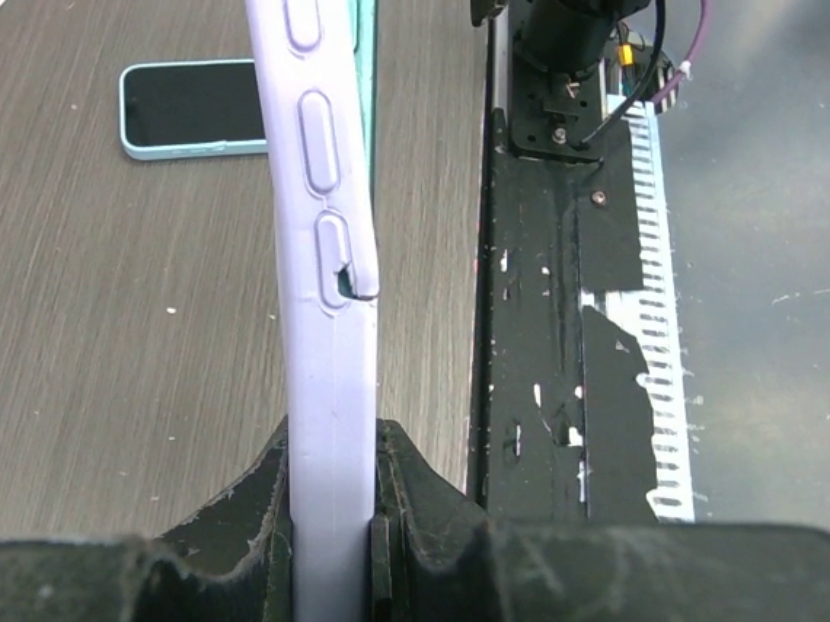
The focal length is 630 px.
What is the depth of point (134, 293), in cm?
39.1
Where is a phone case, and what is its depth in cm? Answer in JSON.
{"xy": [297, 64], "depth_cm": 7.4}
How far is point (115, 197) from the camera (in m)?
0.41
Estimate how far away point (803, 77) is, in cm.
51.7
